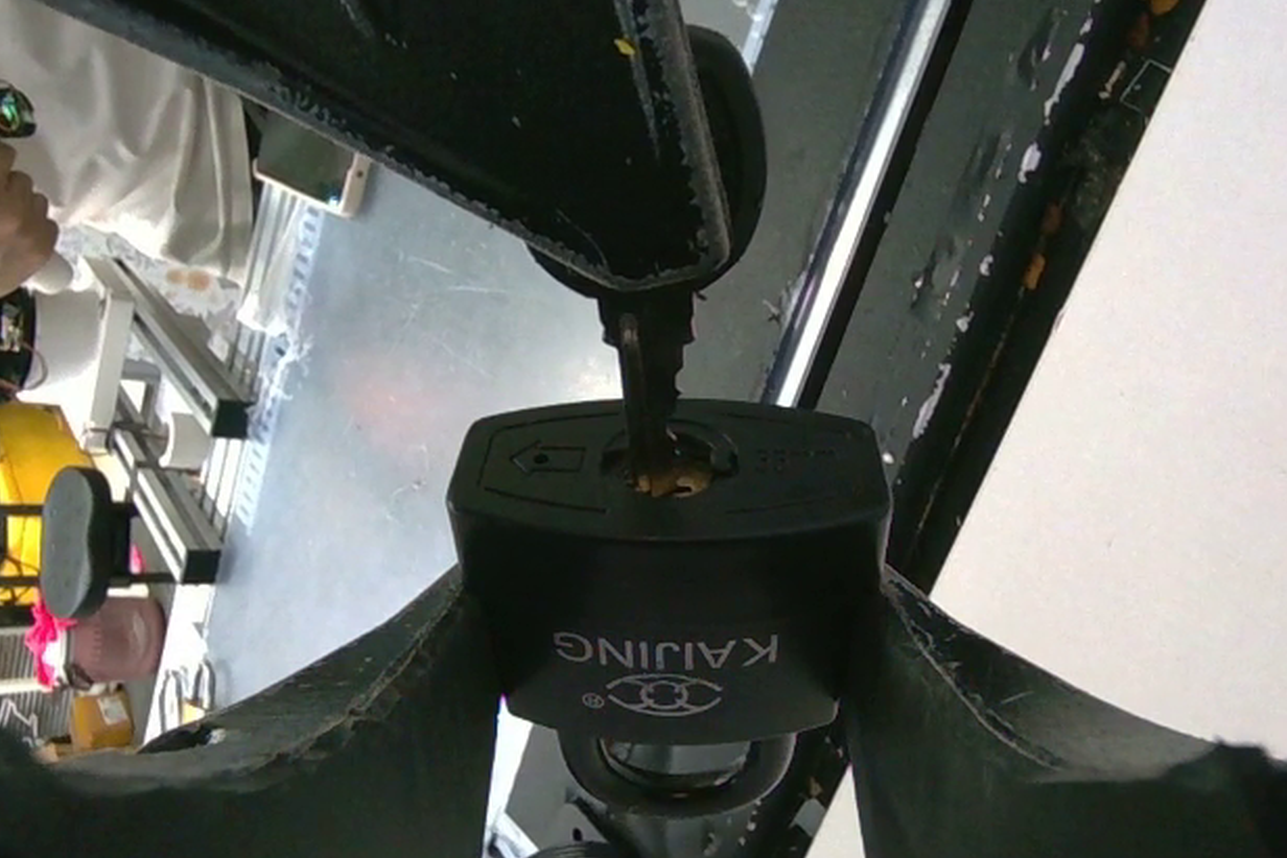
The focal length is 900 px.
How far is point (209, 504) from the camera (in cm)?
70.7
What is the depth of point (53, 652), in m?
3.167
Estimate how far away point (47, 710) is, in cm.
341.2
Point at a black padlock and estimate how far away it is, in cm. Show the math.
Pixel: (671, 608)
Edge pixels: (462, 573), (880, 573)
Apparent span = 880 - 462 = 418 px
Real span ≈ 5.5 cm
Distance from the camera = focal length · real span / apparent span = 900 · 5.5 / 418 = 11.8 cm
